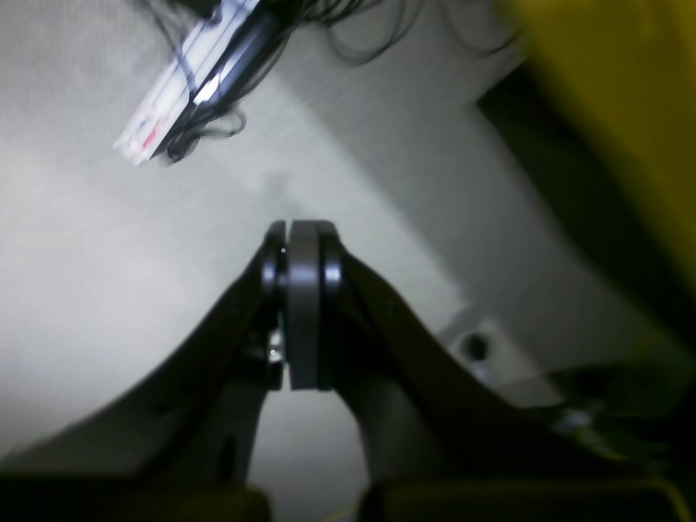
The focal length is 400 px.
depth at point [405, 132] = 240 mm.
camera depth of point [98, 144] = 218 mm.
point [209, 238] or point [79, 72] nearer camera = Point [79, 72].
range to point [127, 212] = 238 mm.
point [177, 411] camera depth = 55 mm.
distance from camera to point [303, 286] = 93 mm.
